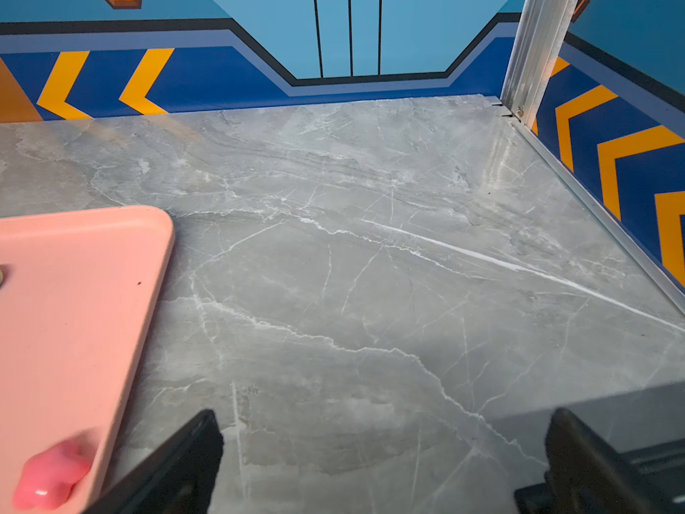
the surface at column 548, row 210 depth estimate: 26.3 centimeters.
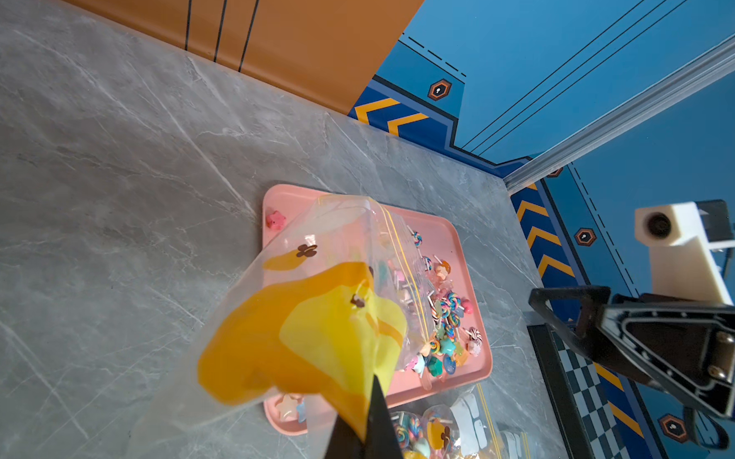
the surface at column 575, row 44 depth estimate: 50.2 centimeters.
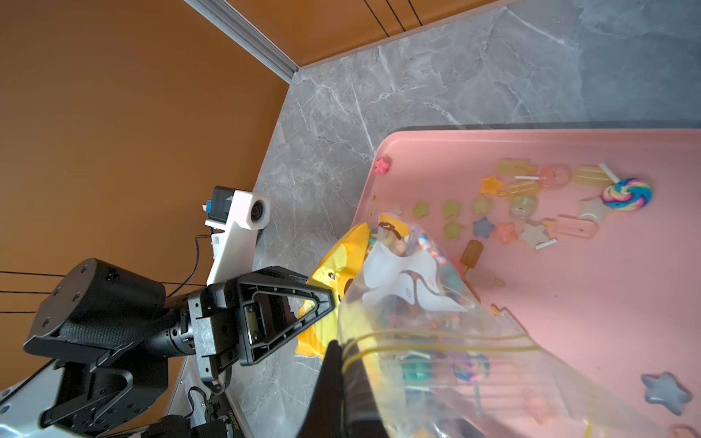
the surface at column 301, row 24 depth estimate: 54.5 centimeters.
